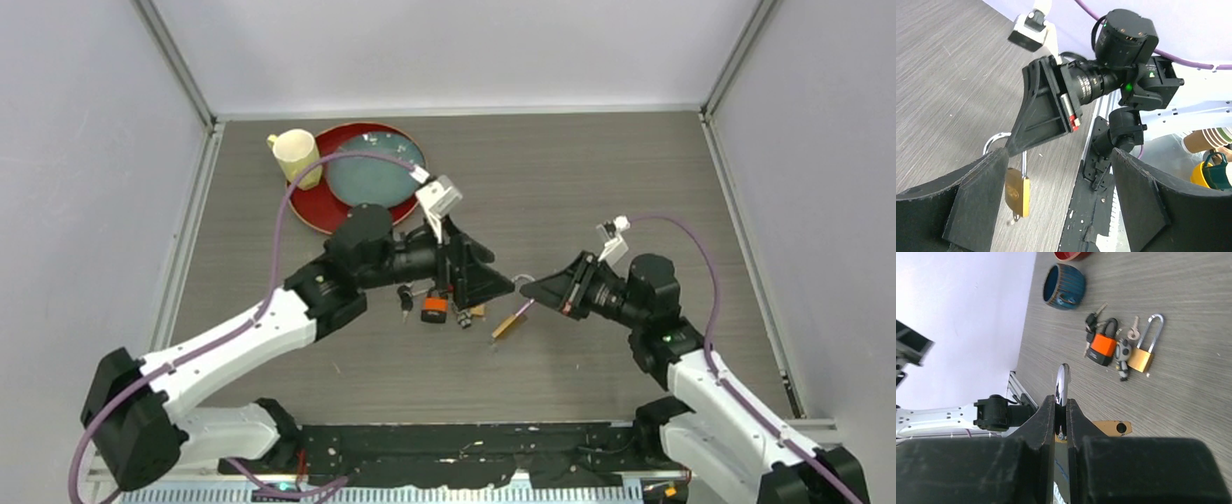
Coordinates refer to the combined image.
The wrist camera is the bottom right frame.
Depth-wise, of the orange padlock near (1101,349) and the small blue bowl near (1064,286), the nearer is the orange padlock.
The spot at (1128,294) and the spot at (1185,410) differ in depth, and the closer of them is the spot at (1185,410).
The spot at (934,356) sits 28 inches from the camera.
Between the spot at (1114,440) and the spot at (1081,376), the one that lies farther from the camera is the spot at (1081,376).
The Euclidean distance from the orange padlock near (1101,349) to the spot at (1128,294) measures 4 inches.
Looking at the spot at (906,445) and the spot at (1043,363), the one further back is the spot at (1043,363).
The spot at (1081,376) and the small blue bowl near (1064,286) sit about 7 inches from each other.
